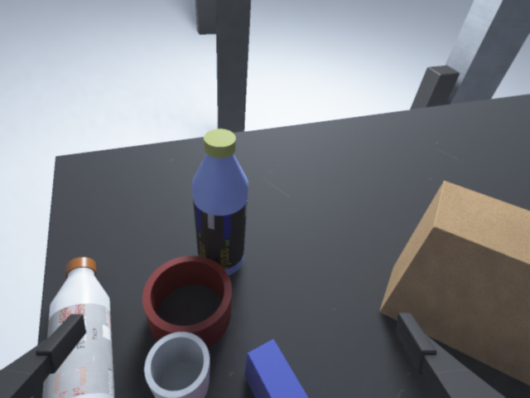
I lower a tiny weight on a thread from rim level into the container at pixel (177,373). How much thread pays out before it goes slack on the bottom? 5 centimetres
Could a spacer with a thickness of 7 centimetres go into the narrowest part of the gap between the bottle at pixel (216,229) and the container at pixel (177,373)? yes
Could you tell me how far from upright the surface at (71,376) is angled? 87°
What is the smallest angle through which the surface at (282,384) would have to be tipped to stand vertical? 90°
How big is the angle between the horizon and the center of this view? 44°
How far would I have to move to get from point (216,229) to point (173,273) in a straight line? 8 centimetres
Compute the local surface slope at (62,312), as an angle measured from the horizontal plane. 19°
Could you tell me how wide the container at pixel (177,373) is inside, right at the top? 5 centimetres
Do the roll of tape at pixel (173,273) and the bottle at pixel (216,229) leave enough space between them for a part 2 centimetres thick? no
